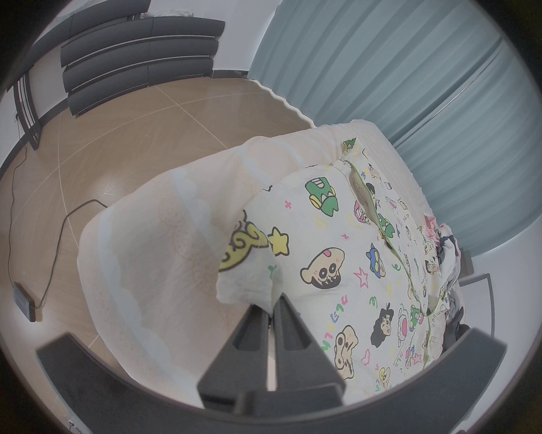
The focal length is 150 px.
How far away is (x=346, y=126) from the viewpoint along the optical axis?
0.444 m

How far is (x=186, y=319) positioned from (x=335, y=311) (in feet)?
0.389

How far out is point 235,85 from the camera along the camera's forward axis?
1125mm

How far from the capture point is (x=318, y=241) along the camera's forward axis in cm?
13.5

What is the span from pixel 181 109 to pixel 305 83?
112.1 cm

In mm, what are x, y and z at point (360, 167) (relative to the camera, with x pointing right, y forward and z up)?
(147, 210, 81)

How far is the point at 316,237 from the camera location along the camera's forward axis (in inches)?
5.36

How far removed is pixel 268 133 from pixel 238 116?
0.806ft

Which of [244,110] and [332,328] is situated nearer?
[332,328]

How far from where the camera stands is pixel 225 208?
0.118m

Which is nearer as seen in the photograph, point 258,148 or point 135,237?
point 135,237

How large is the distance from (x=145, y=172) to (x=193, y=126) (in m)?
0.391

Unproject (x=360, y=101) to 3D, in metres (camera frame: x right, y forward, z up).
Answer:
(0.754, 0.912, 0.976)

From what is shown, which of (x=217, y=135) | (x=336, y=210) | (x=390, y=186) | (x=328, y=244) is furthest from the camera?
(x=217, y=135)

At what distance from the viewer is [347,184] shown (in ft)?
0.662

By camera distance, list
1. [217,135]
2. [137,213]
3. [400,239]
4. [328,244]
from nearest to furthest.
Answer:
[137,213] → [328,244] → [400,239] → [217,135]

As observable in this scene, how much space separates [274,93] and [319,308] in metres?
1.856

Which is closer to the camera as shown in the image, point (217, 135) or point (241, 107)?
point (217, 135)

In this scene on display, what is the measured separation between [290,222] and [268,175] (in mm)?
61

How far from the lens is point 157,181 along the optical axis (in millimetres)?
115

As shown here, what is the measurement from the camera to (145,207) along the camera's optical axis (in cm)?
9.7

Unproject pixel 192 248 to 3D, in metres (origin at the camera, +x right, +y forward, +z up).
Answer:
(-0.055, 0.094, -0.022)

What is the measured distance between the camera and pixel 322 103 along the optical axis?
1.122 metres
